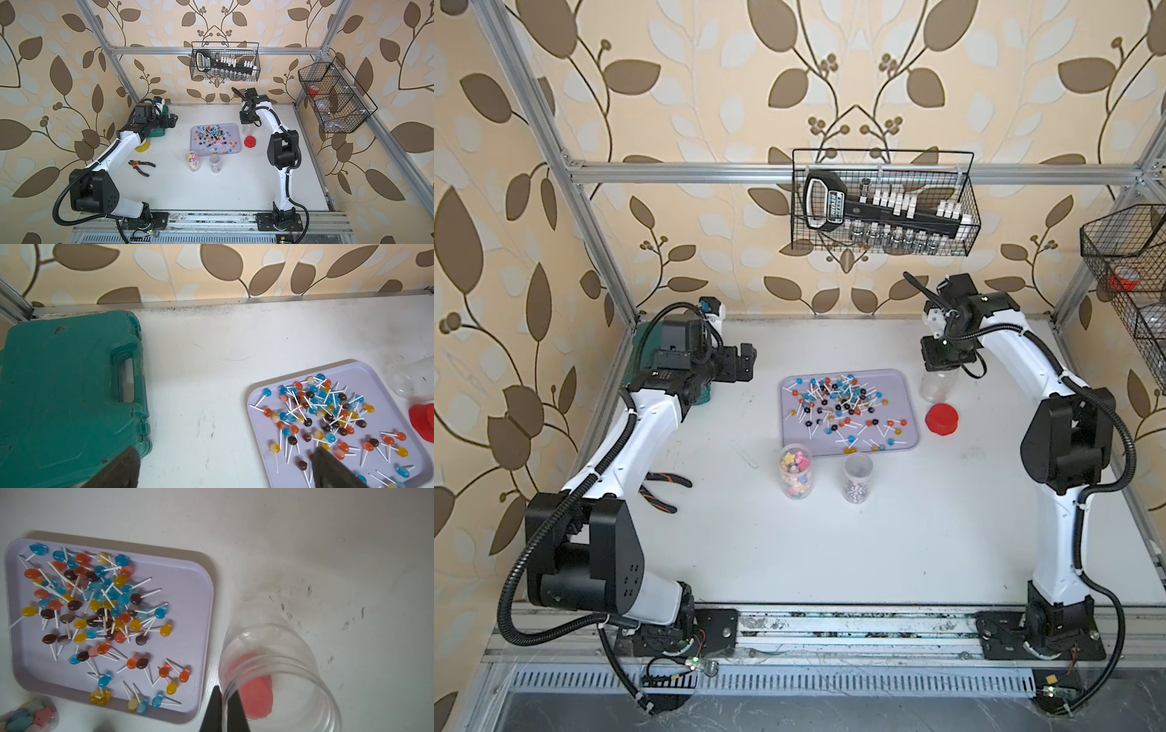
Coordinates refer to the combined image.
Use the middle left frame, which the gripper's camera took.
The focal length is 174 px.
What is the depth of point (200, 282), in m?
0.409
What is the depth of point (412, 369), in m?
0.359
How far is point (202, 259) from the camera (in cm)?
36.4
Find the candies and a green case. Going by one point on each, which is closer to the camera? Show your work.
Candies: pixel (328, 416), depth ≈ 33.0 cm
Green case: pixel (54, 399), depth ≈ 24.2 cm
Depths: 24.2 < 33.0
Answer: green case
